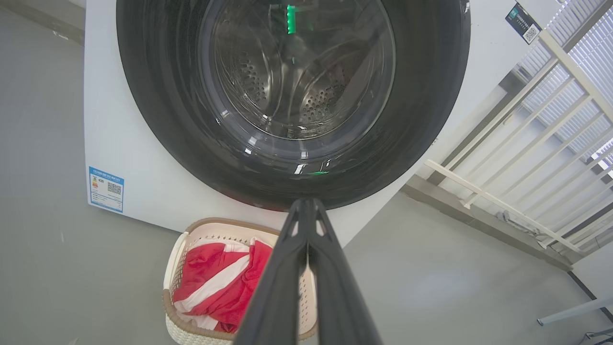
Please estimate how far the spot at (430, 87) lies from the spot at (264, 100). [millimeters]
282 millimeters

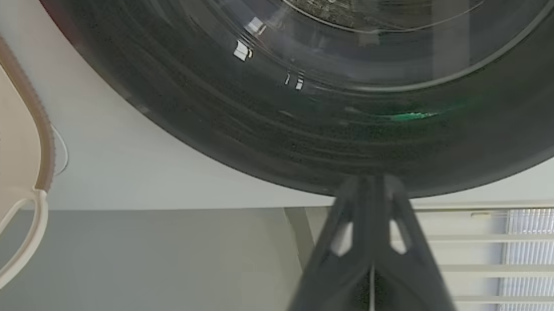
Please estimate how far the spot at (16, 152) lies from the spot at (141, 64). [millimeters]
164 millimeters

